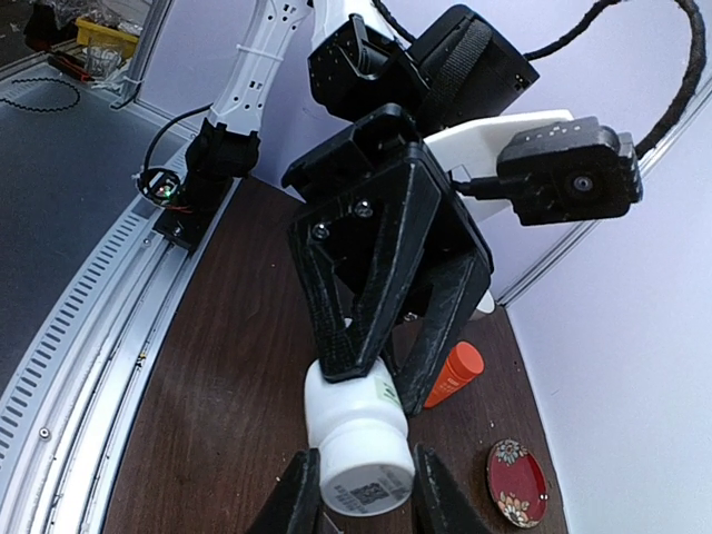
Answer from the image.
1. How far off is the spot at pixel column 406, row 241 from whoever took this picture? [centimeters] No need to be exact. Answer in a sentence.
Seen from the camera, the spot at pixel column 406, row 241 lies at a depth of 12 cm.
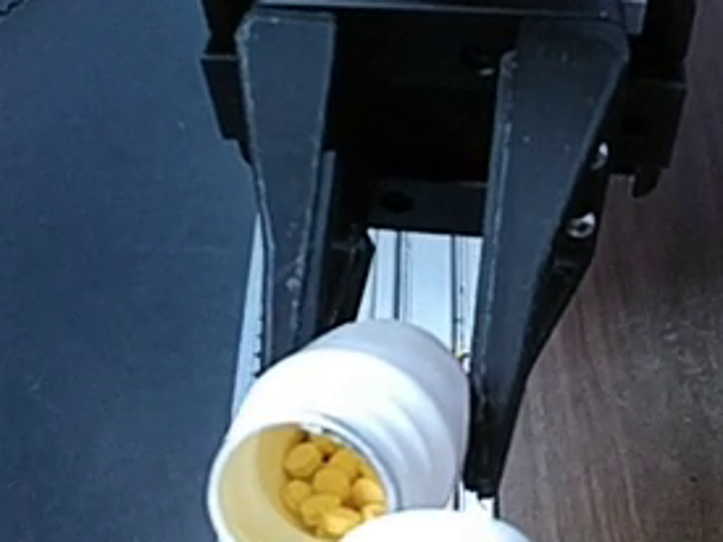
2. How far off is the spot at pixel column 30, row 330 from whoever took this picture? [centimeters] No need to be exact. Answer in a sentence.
Seen from the camera, the spot at pixel column 30, row 330 lies at a depth of 50 cm.
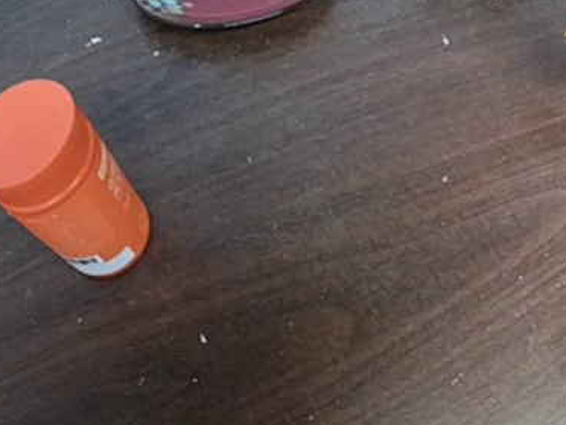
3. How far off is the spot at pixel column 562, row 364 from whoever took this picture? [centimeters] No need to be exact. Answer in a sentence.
Seen from the camera, the spot at pixel column 562, row 364 lies at a depth of 23 cm.
